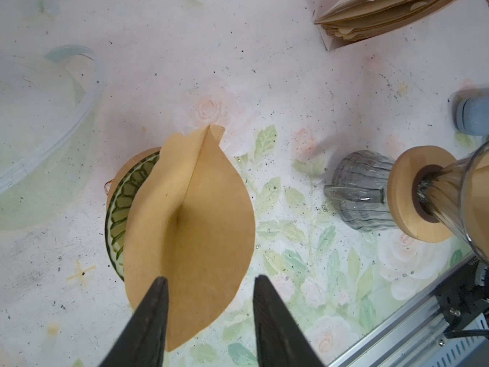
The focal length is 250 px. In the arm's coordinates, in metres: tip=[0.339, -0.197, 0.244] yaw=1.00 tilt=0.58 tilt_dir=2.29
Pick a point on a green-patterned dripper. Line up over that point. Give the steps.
Green-patterned dripper: at (122, 202)
Where the gripper would land: (177, 211)
Offset right in the picture ≈ -0.043 m
Offset up in the picture ≈ 0.027 m
Picture right, in the arm's axes = (cos(yaw), sin(yaw)) = (cos(1.00), sin(1.00)) = (0.540, 0.841)
Picture up, in the arm's axes = (-sin(yaw), cos(yaw)) = (-0.841, 0.540)
Move = offset right * picture right + offset up * picture up = -0.043 * (0.540, 0.841) + 0.027 * (-0.841, 0.540) = (-0.046, -0.022) m
New position = tip + move = (0.339, -0.197) + (-0.046, -0.022) = (0.293, -0.219) m
Length of the move = sqrt((-0.046)^2 + (-0.022)^2) = 0.051 m
Already lined up (within 0.02 m)? 0.051 >= 0.02, so no
